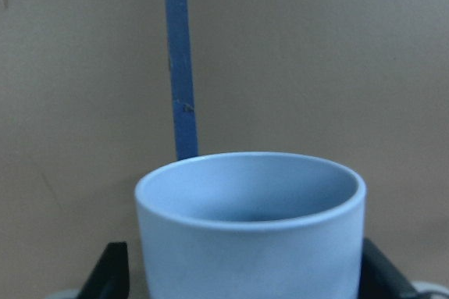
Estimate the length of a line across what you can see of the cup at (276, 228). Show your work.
True span ≈ 9.2 cm
Edge pixels: (140, 228), (362, 228)
Span in the image = 362 − 140 = 222 px
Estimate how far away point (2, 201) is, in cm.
15.6
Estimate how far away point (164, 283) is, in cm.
11.8
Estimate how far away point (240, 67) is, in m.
0.17
